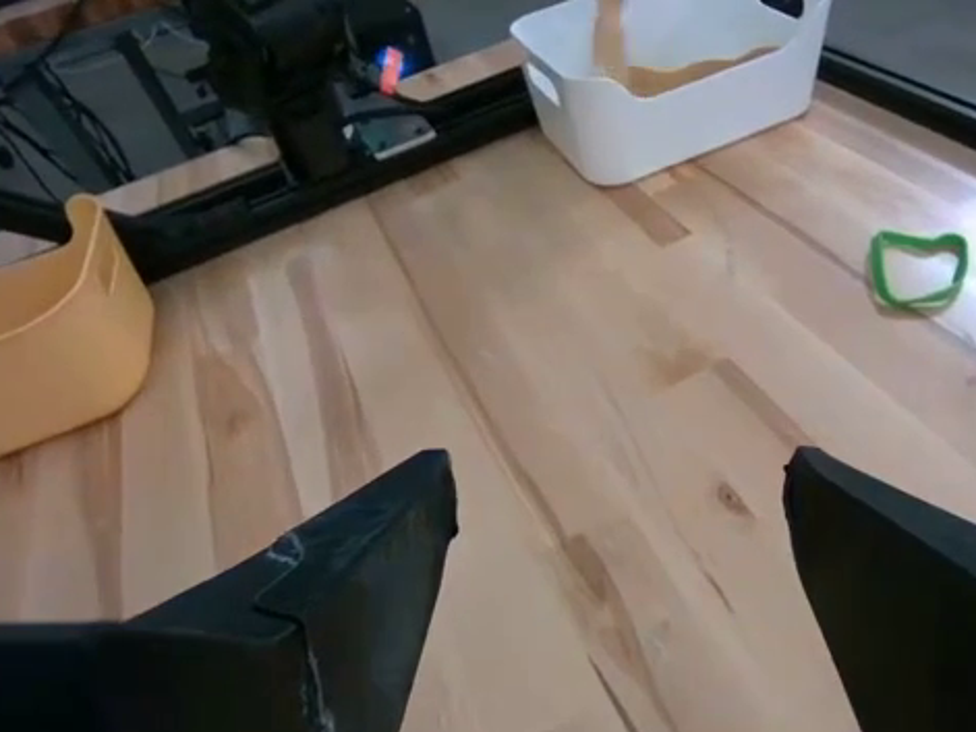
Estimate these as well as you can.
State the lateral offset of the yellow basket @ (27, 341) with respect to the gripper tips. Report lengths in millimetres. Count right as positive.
-283
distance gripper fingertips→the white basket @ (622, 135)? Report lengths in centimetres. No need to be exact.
37
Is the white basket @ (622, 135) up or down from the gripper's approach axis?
up
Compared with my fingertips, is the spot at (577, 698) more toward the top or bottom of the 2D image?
bottom
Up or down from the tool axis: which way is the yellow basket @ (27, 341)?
down
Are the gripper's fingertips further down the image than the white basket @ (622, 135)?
yes
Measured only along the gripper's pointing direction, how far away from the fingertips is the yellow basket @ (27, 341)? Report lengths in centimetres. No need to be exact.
22
